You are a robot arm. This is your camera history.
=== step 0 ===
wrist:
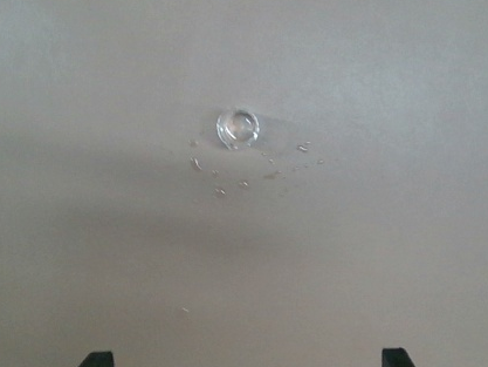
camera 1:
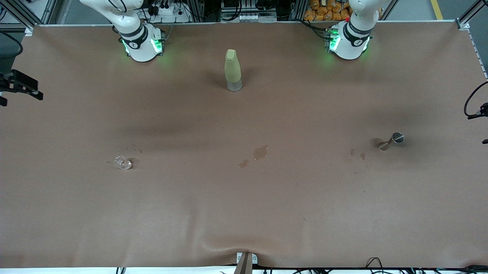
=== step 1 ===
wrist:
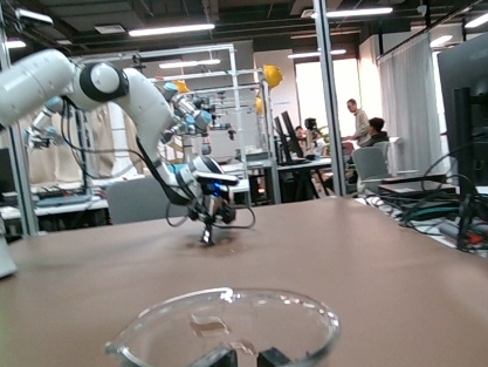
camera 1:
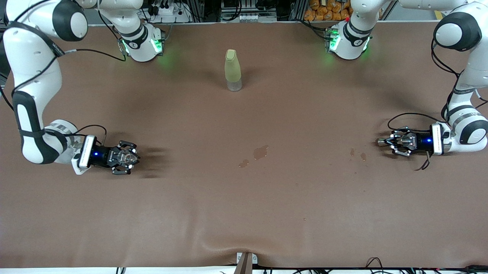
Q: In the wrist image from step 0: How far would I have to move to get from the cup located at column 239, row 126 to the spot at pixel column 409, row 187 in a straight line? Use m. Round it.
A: 0.25
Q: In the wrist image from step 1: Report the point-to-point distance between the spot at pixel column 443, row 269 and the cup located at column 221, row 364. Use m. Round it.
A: 0.70
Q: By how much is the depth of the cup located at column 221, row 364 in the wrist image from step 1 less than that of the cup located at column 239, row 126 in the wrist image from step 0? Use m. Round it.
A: 0.48
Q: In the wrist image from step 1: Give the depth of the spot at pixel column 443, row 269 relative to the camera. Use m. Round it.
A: 0.73
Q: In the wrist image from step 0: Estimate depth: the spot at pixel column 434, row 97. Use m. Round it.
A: 0.59
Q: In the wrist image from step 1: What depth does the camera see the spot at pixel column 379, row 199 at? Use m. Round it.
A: 1.48
